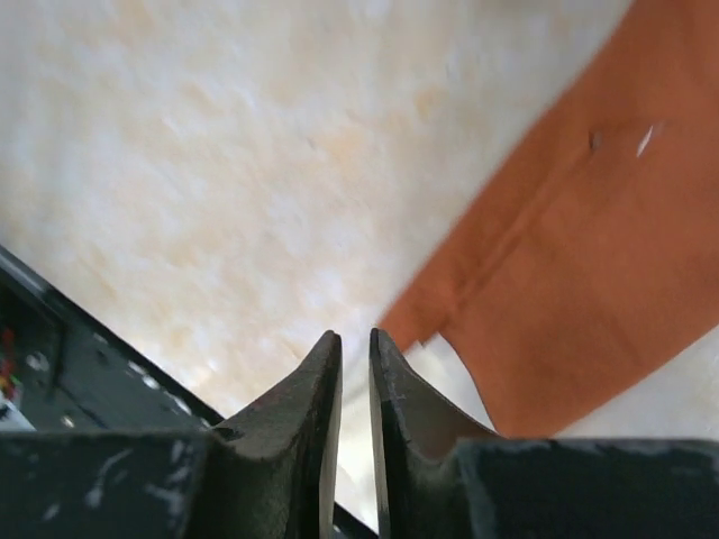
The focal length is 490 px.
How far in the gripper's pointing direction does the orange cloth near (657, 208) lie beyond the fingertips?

approx. 1.8 in

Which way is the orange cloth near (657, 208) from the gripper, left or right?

right

